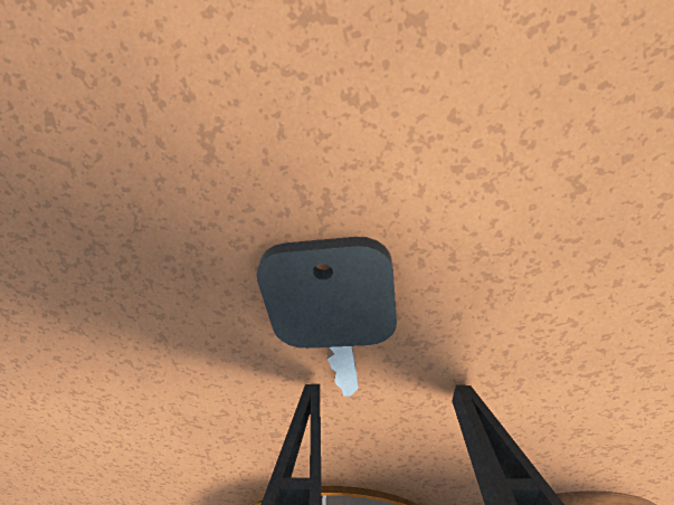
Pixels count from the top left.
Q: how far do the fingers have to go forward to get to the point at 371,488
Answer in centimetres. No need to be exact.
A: ~1 centimetre
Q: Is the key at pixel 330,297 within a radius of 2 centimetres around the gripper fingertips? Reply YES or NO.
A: NO
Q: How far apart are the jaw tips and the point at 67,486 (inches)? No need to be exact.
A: ~5 inches
